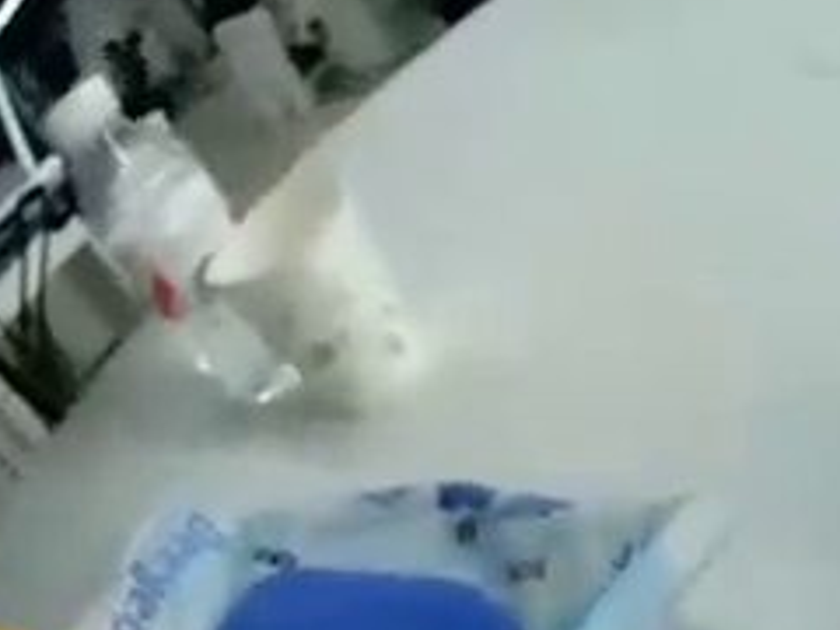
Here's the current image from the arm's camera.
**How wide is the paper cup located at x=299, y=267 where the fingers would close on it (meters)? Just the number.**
0.056

